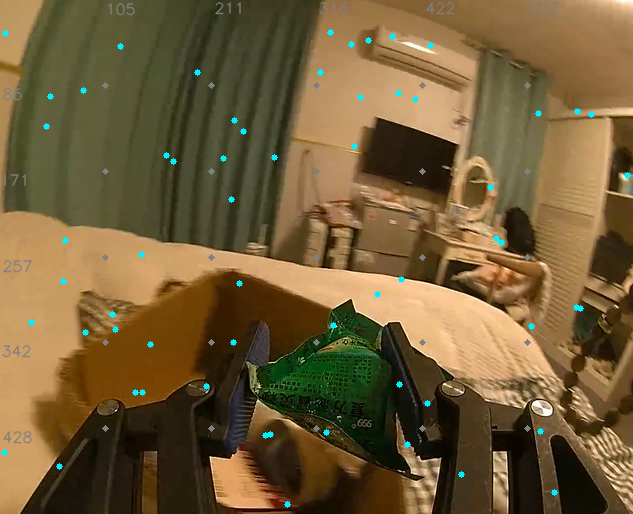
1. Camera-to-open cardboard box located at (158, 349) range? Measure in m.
From the look of it, the open cardboard box located at (158, 349) is 0.263 meters from the camera.
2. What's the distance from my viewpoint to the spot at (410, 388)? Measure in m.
The spot at (410, 388) is at a depth of 0.078 meters.
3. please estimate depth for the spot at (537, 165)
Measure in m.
From the viewpoint of this photo, the spot at (537, 165) is 2.255 meters away.
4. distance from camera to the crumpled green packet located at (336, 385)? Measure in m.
Seen from the camera, the crumpled green packet located at (336, 385) lies at a depth of 0.091 meters.
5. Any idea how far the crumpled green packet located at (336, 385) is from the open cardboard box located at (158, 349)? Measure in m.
The segment joining the crumpled green packet located at (336, 385) and the open cardboard box located at (158, 349) has a length of 0.239 meters.
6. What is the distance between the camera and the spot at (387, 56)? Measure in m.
In camera coordinates, the spot at (387, 56) has a depth of 1.956 meters.
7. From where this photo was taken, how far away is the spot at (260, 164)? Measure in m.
From where the picture was taken, the spot at (260, 164) is about 2.189 meters away.
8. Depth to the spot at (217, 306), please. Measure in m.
The spot at (217, 306) has a depth from the camera of 0.364 meters.
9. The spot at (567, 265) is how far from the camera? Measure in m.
The spot at (567, 265) appears at a camera distance of 1.912 meters.
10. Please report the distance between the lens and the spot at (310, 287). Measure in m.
The distance between the lens and the spot at (310, 287) is 0.613 meters.
